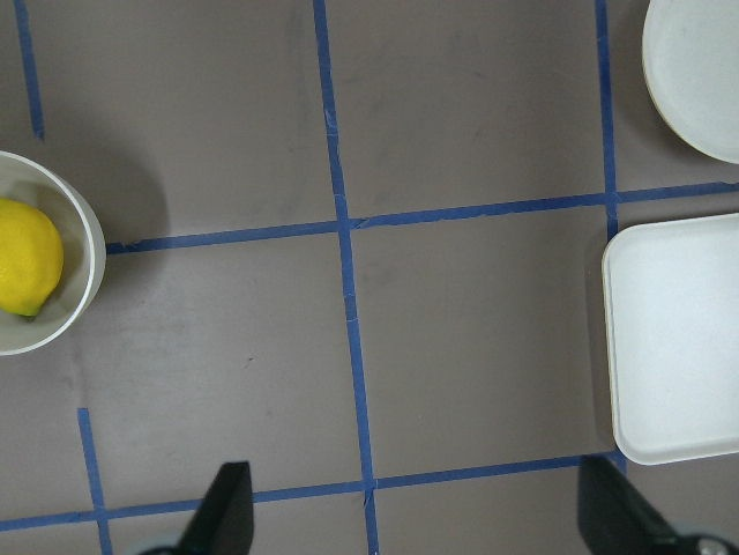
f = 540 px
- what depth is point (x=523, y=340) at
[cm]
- ~48.8 cm
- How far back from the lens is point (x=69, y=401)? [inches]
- ~18.8 in
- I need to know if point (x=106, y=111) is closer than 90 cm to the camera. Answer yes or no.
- yes
